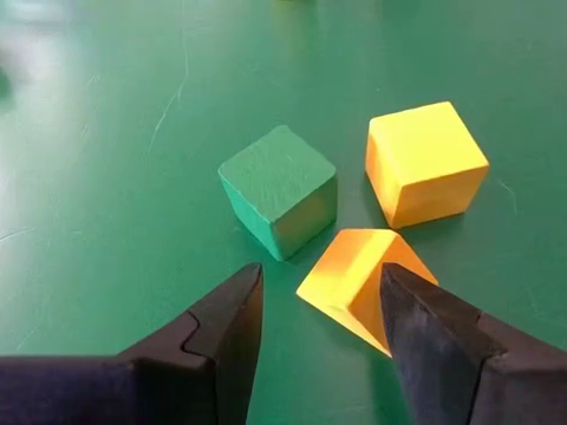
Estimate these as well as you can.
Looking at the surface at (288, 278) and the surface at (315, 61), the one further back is the surface at (315, 61).
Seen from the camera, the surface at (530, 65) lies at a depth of 18.0 centimetres.
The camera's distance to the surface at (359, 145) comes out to 16.7 centimetres.
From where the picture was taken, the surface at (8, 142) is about 19.6 centimetres away.
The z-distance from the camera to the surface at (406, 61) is 19.1 centimetres.
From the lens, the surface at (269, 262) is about 14.4 centimetres away.
